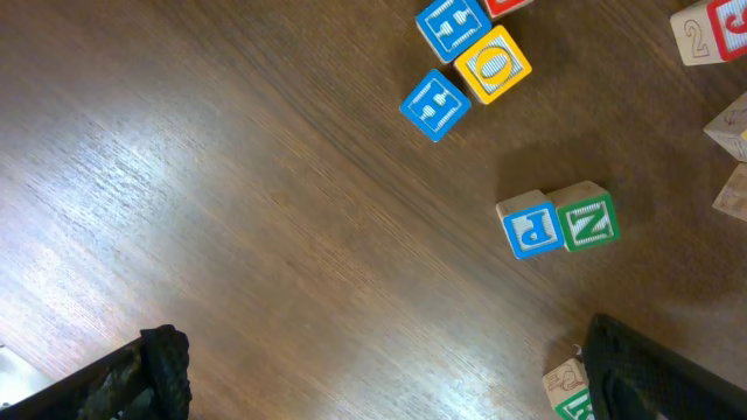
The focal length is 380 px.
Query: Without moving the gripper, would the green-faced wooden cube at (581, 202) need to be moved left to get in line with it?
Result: yes
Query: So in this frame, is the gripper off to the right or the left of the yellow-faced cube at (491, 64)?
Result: left
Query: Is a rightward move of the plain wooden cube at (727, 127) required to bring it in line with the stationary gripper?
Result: no
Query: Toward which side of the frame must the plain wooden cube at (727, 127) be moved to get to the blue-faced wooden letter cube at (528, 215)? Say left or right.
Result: left
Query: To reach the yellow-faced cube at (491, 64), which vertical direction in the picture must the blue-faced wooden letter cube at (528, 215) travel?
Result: up
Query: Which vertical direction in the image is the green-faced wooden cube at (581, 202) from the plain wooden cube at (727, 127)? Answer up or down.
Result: down
